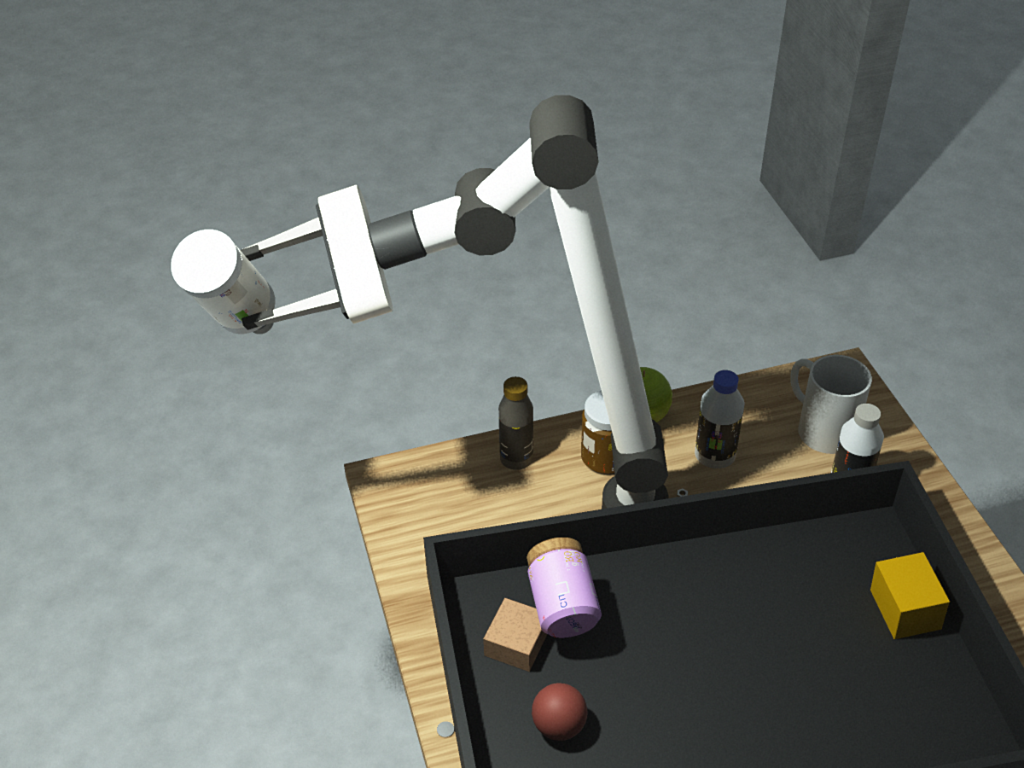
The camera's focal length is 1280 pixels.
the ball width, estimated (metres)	0.06
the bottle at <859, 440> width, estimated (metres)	0.05
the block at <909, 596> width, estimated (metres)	0.07
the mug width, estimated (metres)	0.08
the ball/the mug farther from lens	mug
